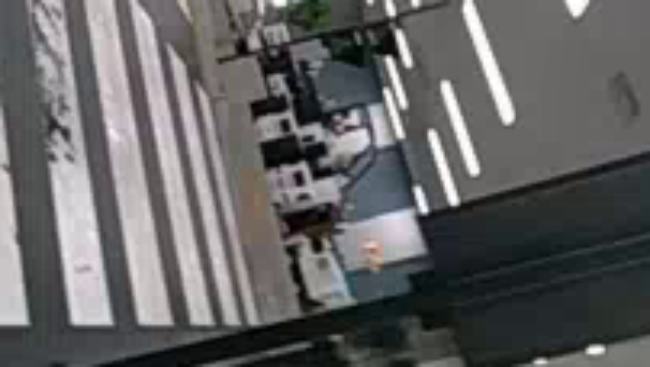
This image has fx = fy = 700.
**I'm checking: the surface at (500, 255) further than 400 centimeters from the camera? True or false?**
False

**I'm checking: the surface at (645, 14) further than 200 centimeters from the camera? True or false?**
True

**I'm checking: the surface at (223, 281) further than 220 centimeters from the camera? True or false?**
True

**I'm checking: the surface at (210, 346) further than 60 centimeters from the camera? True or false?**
True

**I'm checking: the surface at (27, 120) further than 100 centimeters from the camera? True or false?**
True

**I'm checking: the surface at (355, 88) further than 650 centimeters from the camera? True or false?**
True

